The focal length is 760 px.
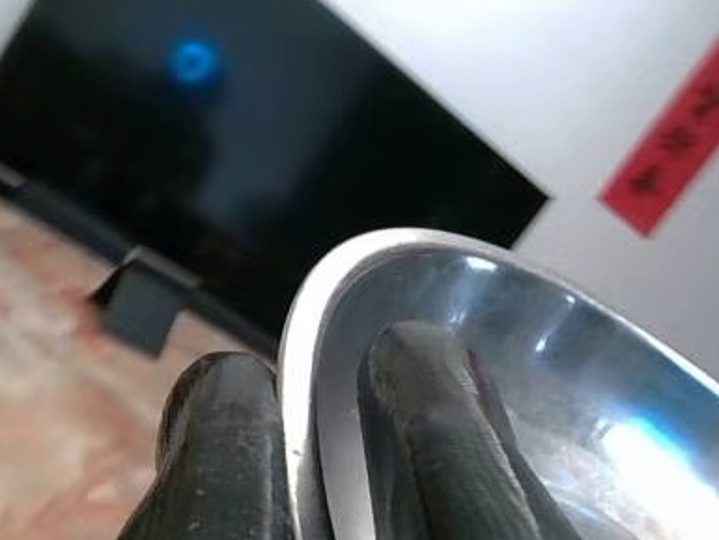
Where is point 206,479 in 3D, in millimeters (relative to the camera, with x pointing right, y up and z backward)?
(-14, -19, -65)

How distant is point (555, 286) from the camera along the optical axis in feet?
0.645

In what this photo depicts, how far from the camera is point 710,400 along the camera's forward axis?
0.213 m

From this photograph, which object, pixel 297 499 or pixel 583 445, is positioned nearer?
pixel 297 499

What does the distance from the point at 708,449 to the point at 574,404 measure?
4.0 cm

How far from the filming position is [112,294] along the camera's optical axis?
670mm

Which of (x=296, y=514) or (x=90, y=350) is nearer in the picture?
(x=296, y=514)

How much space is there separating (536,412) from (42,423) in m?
0.359

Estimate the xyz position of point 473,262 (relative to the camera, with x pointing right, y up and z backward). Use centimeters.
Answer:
(2.6, 0.1, -18.3)

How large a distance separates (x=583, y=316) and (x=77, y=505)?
12.37 inches

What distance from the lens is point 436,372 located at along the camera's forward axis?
0.088m

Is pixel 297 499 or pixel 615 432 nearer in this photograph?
pixel 297 499

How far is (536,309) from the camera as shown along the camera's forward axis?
0.196m

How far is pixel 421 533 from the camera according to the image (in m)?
0.065

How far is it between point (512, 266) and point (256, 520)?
0.451 feet

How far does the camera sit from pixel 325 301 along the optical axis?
12.2 cm

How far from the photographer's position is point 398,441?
0.077 m

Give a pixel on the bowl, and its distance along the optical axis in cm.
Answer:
[620,520], 20.1 cm
